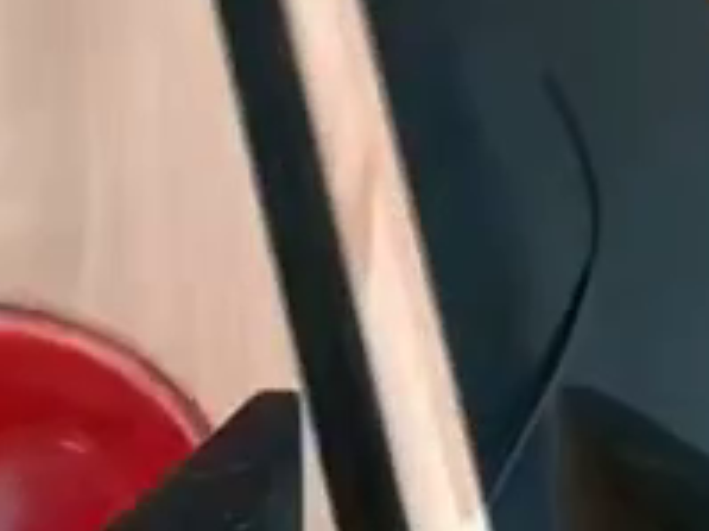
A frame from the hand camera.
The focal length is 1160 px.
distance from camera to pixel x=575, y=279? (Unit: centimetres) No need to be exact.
Roughly 72 centimetres.

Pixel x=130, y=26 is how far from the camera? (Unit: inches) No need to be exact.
Roughly 12 inches.

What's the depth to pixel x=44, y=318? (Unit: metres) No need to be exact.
Roughly 0.18 metres.

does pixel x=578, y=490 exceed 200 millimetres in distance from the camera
Nope.

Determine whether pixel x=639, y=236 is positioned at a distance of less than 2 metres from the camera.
Yep.

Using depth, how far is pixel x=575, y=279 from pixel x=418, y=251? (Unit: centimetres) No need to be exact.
Roughly 39 centimetres.

